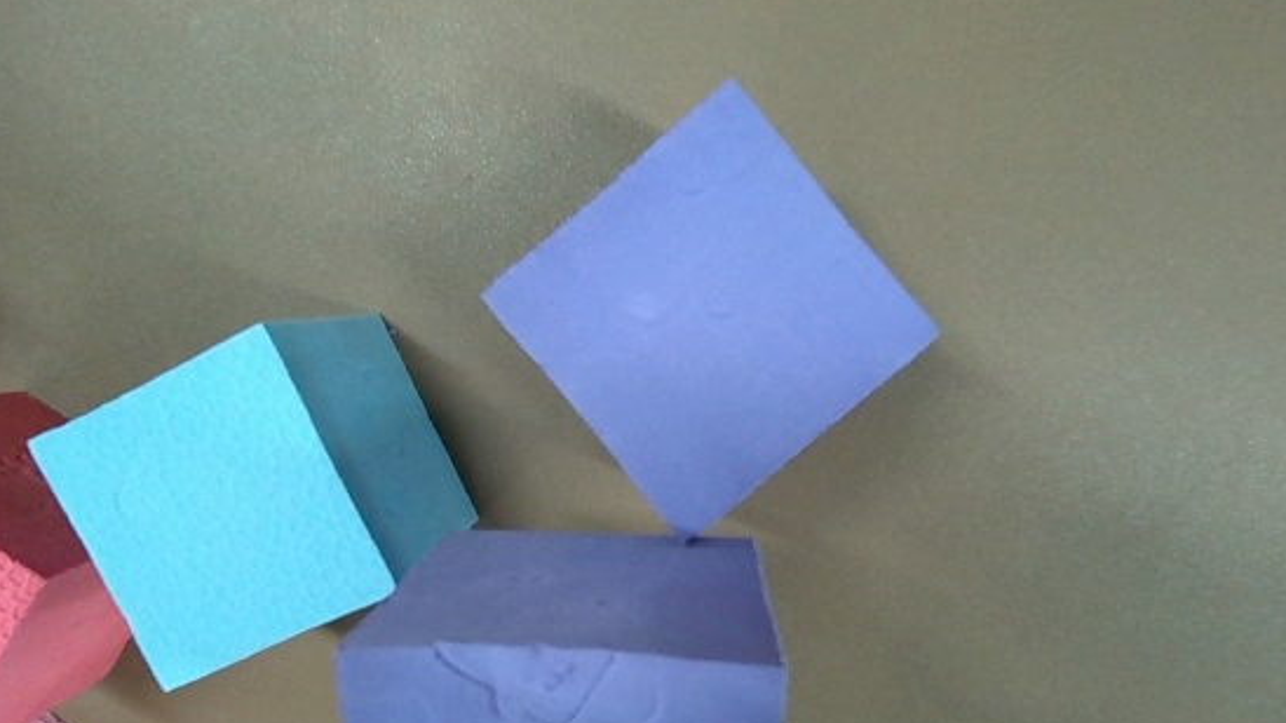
**If a person has spotted the purple block at (564,700), is looking rightward in the picture the right advice for finding the red block at (1,625)?
(A) no
(B) yes**
A

**Towing the purple block at (564,700) and the blue block at (249,496) away from the lens together, is the purple block at (564,700) the trailing one?
(A) yes
(B) no**
A

**In a depth image where larger numbers mean farther from the camera, which would have the smaller value, the purple block at (564,700) or the blue block at (249,496)?
(A) the blue block
(B) the purple block**
B

**If the red block at (1,625) were pulled directly toward the purple block at (564,700), would it move to the right or left in the image?
(A) left
(B) right**
B

